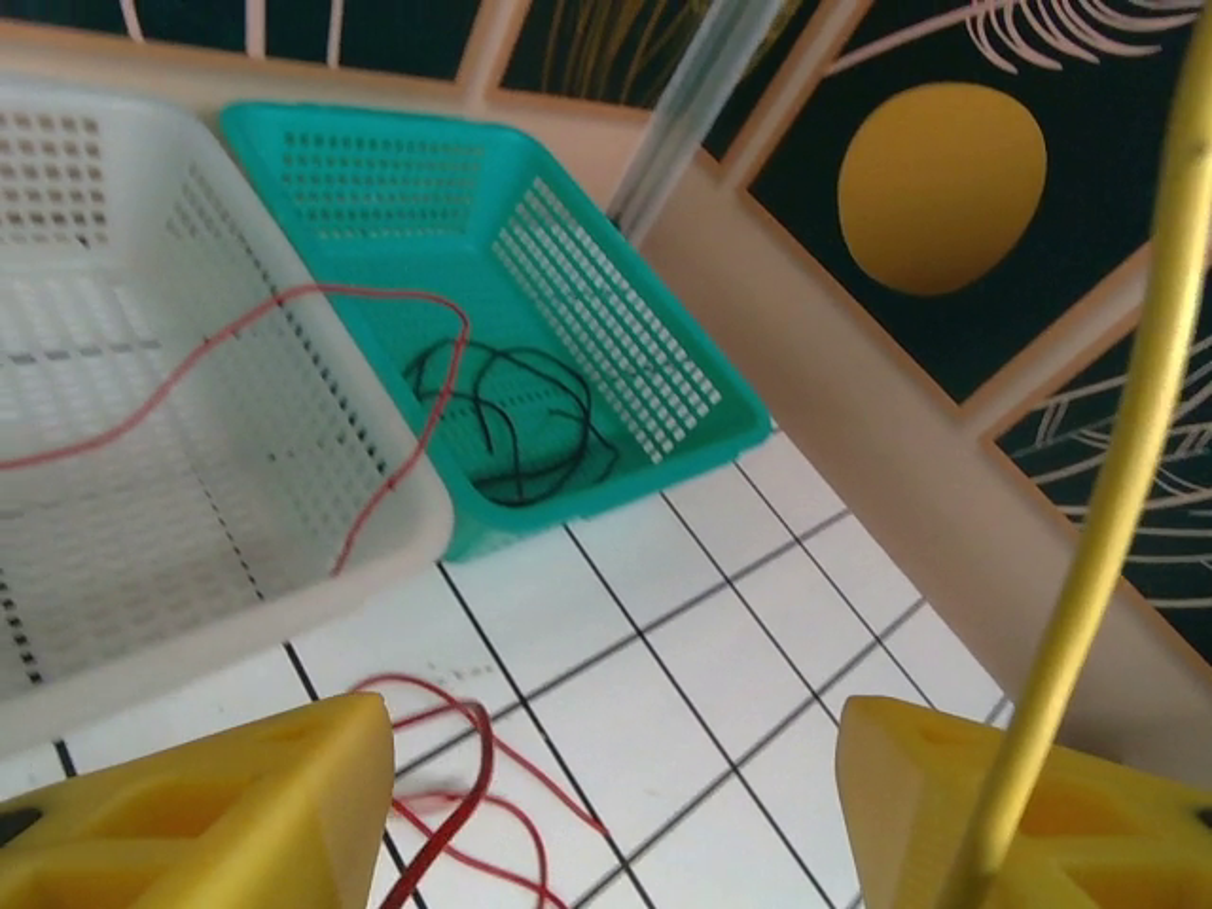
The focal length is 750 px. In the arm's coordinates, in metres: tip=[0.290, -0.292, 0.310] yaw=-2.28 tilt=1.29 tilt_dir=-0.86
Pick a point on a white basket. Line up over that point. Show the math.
White basket: pixel (165, 553)
Where the gripper would land: (613, 731)
Offset right in the picture ≈ -0.105 m
Offset up in the picture ≈ 0.191 m
Picture right, in the arm's axes = (cos(yaw), sin(yaw)) = (cos(-2.28), sin(-2.28)) = (-0.651, -0.759)
Picture up, in the arm's axes = (-sin(yaw), cos(yaw)) = (0.759, -0.651)
Move = offset right × picture right + offset up × picture up = -0.105 × (-0.651, -0.759) + 0.191 × (0.759, -0.651) = (0.213, -0.045) m
New position = tip + move = (0.290, -0.292) + (0.213, -0.045) = (0.503, -0.337) m
Distance to move = √(0.213² + (-0.045)²) = 0.218 m
Lined up to begin with (within 0.02 m)? 0.218 ≥ 0.02, so no
